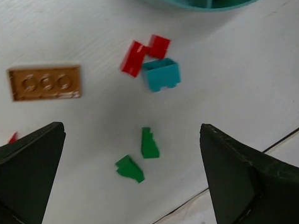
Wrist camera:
[INFO] the teal brick located at (162, 74) L-R distance from jaws (centimetres; count right as positive): 2.6
[INFO] the teal brick located at (162, 74) ahead of fingertips along the gripper's pointing direction (centimetres): 8.5
